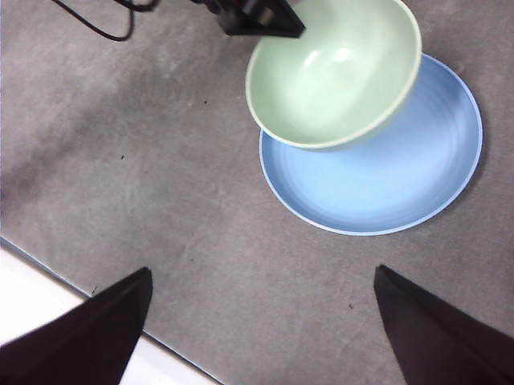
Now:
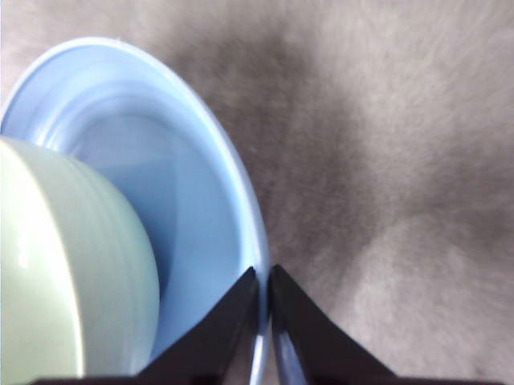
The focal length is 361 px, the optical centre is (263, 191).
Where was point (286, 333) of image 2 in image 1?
on the gripper
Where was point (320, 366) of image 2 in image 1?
on the gripper
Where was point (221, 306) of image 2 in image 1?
on the gripper
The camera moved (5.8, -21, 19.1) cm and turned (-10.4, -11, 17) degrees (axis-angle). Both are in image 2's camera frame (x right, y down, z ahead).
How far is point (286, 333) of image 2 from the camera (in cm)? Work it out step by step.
Same point in image 1: it moves with the camera, so can't triangulate
Estimated depth ≈ 8.9 cm
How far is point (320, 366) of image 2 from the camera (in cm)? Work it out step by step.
Same point in image 1: it moves with the camera, so can't triangulate
Estimated depth ≈ 6.9 cm
